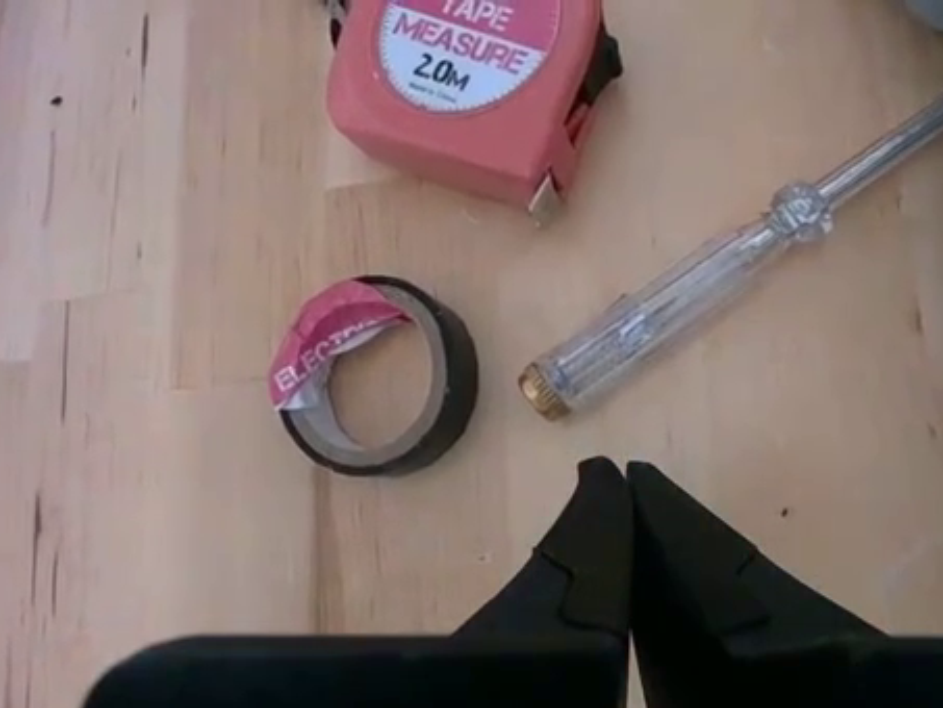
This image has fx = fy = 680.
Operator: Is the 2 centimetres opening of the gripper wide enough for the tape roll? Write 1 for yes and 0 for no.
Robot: 0
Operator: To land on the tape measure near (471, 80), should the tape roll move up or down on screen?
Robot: Up
